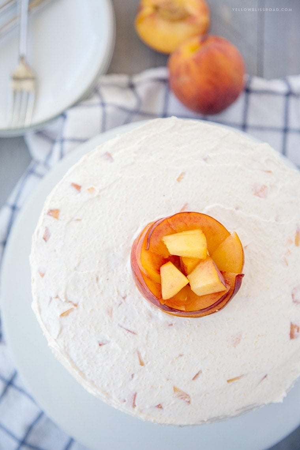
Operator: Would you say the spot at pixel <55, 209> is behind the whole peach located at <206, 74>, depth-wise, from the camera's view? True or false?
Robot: False
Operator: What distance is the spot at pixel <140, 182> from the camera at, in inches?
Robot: About 19.6 inches
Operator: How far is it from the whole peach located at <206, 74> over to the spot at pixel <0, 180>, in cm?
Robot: About 22.5 centimetres
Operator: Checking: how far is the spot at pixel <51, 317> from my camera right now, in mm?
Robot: About 486 millimetres
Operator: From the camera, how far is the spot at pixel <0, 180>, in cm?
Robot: About 66.5 centimetres
